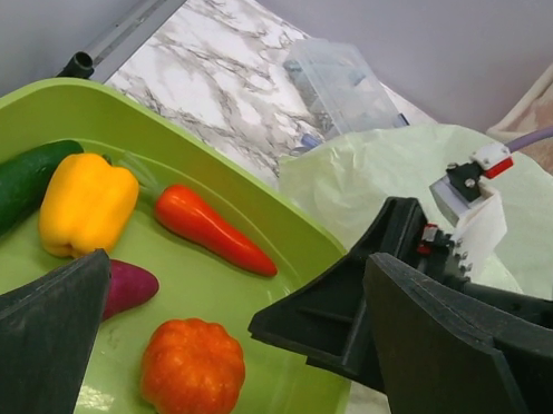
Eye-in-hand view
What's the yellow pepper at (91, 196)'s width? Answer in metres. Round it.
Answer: Around 0.07 metres across.
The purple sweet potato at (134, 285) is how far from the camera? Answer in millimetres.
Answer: Depth: 354 millimetres.
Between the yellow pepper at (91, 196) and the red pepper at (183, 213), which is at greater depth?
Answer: Farther: the red pepper
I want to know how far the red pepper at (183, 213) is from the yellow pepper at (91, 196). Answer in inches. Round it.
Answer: About 4 inches, straight-line.
